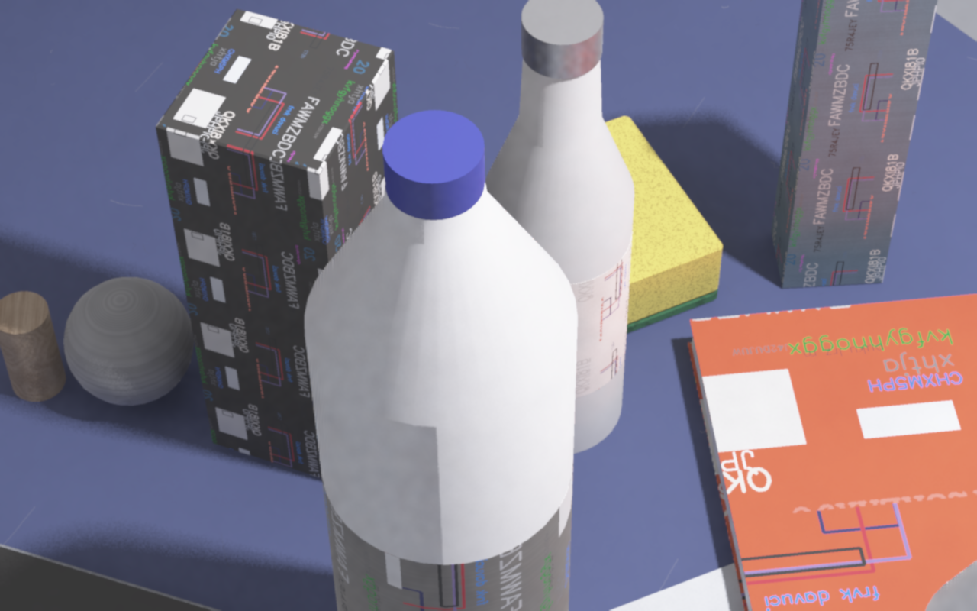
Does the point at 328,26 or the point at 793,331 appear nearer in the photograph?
the point at 793,331

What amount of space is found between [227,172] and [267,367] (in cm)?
11.5

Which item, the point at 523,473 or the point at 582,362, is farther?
the point at 582,362

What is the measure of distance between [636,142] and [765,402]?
0.150 meters

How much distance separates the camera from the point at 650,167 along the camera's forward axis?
1013 mm

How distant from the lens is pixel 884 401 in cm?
94.8

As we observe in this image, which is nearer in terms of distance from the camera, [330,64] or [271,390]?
[330,64]

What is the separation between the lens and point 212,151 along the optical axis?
80.7 centimetres

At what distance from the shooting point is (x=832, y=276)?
101.0 cm

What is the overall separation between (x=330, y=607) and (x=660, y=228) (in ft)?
0.757

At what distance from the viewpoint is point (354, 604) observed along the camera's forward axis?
0.782 metres

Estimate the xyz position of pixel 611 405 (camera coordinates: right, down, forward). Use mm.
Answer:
(54, 44, 948)

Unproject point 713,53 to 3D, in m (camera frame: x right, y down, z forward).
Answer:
(0.115, -0.129, 1.117)

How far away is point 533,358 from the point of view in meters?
0.677

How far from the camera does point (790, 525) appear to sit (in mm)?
907

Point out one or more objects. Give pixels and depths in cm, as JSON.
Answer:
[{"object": "cylinder", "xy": [30, 347], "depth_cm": 94.8}, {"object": "box", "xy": [270, 211], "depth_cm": 82.1}]

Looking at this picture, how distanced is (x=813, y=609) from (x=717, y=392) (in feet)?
0.378

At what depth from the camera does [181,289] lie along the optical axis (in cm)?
101.9
